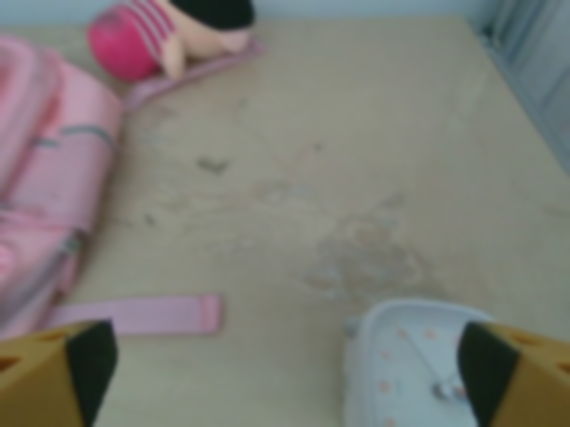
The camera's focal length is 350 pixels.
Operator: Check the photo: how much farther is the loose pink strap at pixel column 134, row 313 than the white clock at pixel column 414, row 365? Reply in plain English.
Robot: By about 0.06 m.
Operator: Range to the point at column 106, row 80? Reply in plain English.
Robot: Estimated at 0.39 m.
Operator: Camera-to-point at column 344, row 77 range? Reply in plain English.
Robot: Roughly 0.39 m.
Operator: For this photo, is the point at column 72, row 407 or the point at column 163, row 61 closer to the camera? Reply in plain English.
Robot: The closer one is the point at column 72, row 407.
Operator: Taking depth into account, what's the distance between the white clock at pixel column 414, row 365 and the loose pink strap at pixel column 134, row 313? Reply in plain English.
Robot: ~0.18 m
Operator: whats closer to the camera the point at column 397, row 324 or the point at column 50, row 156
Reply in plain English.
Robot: The point at column 397, row 324 is nearer.
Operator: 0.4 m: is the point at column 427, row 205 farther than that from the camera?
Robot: Nope.
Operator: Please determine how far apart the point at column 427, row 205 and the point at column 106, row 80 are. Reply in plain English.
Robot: The distance is about 0.36 m.
